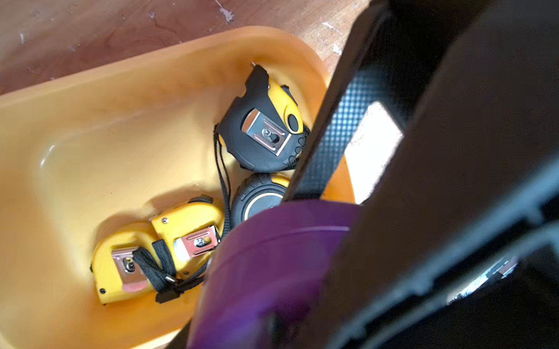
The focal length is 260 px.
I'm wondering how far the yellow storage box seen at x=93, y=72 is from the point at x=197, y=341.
~157 millimeters
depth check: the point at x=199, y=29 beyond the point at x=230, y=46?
Yes
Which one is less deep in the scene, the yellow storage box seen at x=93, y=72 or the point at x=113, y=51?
The yellow storage box seen at x=93, y=72
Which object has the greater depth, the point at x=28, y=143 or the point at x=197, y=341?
The point at x=28, y=143
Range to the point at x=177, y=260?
~216 millimeters
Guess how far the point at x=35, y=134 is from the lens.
~215 millimeters
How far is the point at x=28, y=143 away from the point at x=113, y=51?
~90 millimeters
